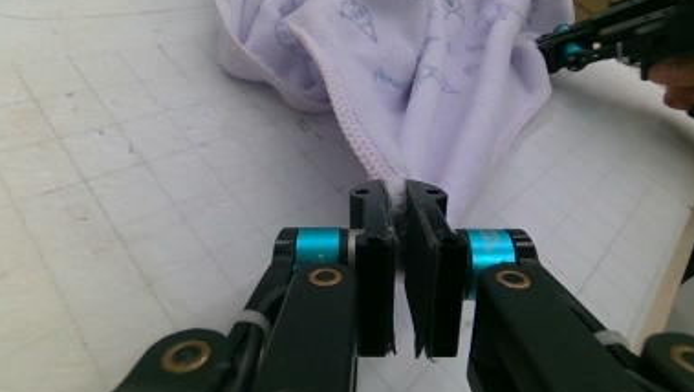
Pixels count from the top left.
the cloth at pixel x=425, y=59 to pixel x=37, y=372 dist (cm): 18.9
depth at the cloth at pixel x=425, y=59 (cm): 19.8
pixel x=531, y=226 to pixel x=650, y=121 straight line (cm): 21.9
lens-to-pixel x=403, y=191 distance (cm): 11.2
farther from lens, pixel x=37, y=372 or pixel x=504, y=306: pixel x=37, y=372
